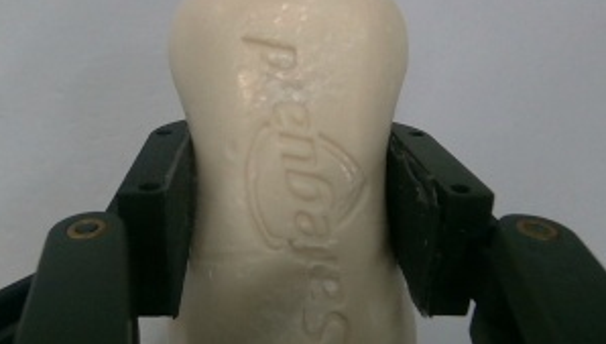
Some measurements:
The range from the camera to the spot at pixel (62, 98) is 134 mm.
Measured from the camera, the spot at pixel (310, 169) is 90 mm away.
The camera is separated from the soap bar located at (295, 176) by 90 mm.
